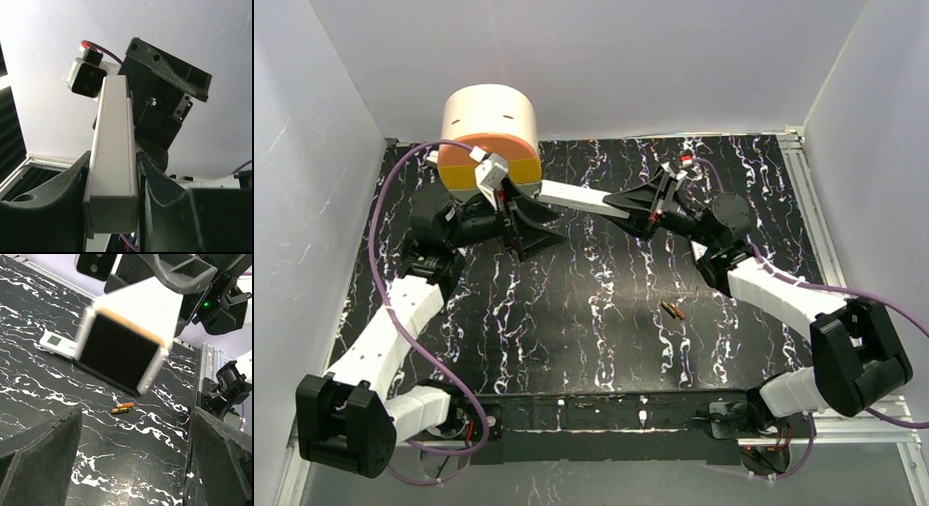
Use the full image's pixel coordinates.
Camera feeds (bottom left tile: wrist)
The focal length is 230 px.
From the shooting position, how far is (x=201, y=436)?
118mm

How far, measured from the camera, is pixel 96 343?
0.08 meters

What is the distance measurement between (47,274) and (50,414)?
52.3 centimetres

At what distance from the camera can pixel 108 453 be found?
0.44 metres

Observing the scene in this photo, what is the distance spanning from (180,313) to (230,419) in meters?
0.49

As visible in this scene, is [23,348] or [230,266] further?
[23,348]

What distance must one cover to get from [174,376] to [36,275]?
534 millimetres

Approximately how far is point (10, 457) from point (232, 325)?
33.9 cm

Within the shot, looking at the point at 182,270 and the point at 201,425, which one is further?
the point at 182,270

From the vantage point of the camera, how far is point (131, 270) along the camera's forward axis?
0.25 meters

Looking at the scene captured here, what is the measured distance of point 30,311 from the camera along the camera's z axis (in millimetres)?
615

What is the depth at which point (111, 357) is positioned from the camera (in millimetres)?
77

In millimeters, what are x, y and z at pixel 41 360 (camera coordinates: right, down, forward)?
(-191, -45, 526)

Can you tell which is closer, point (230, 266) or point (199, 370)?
point (230, 266)

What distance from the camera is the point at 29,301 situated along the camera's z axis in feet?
2.10

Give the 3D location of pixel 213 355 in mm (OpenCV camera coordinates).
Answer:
(316, -88, 802)

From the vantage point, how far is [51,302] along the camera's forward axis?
0.67m

